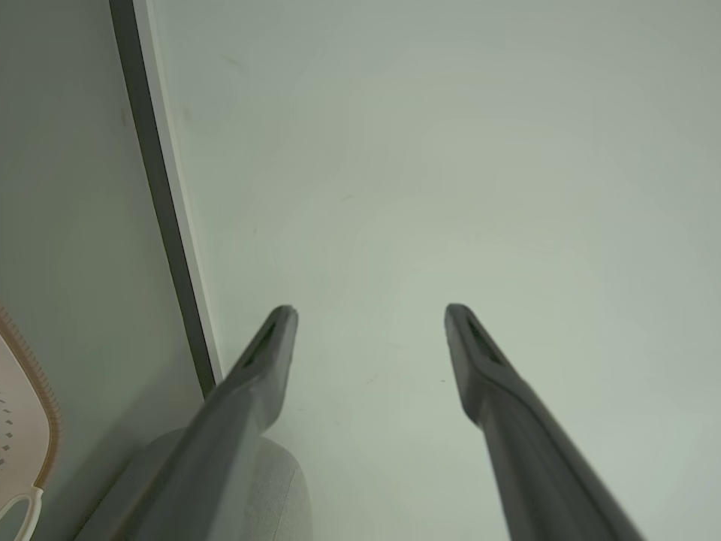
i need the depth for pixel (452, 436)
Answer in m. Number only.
0.878

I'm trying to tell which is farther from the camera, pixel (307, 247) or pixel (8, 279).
pixel (307, 247)

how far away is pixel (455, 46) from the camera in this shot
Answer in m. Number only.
0.474

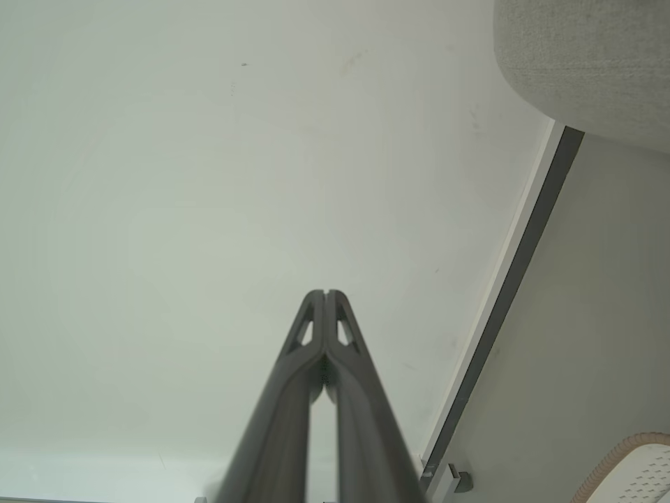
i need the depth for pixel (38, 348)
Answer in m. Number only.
0.704

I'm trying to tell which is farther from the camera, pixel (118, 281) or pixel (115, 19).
pixel (118, 281)

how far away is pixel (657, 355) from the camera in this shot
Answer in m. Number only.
0.435

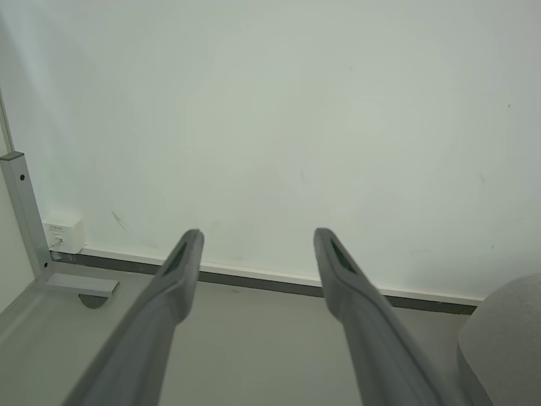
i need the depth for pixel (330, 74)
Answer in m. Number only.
0.532

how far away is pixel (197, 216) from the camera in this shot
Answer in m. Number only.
0.661

